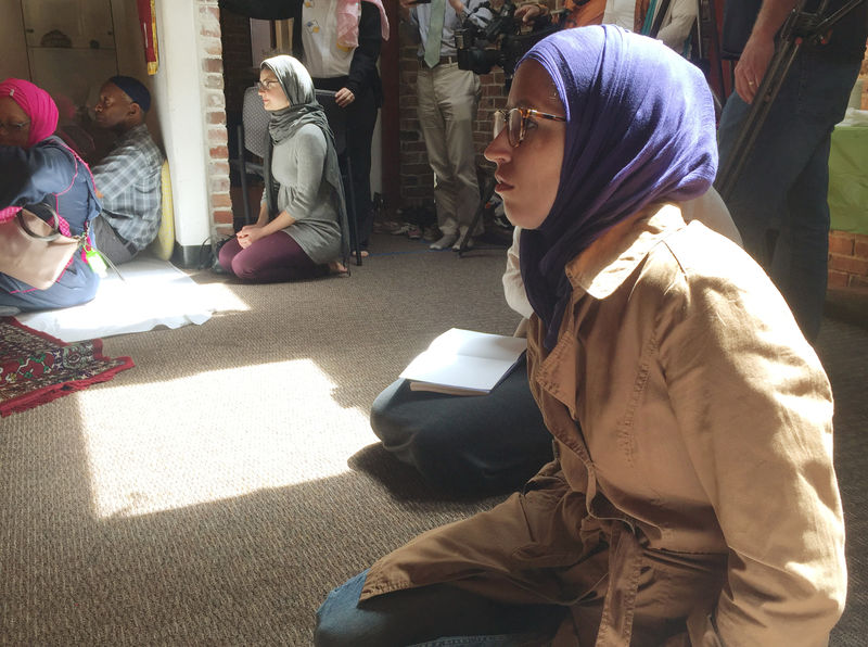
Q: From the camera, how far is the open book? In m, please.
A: about 2.51 m
